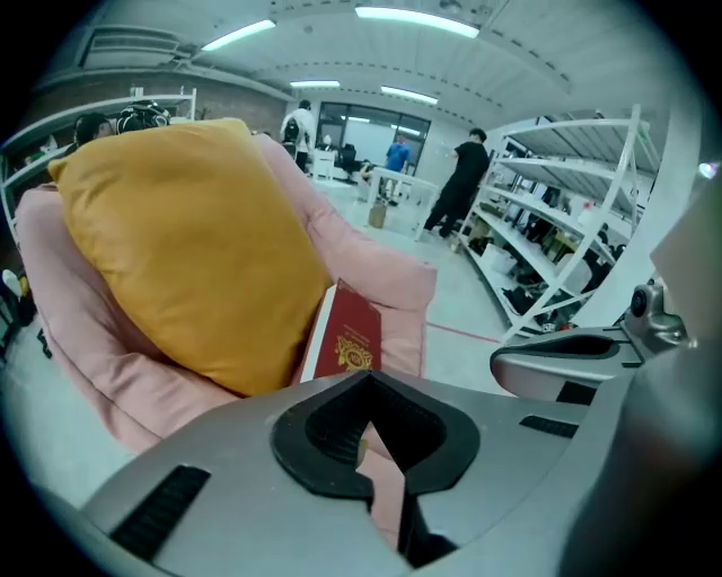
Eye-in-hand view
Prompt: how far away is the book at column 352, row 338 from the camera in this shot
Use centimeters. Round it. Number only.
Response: 33

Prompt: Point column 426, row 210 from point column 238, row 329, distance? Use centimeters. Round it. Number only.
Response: 230

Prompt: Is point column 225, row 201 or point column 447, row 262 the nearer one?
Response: point column 225, row 201

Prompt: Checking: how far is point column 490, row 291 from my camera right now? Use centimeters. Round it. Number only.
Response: 162

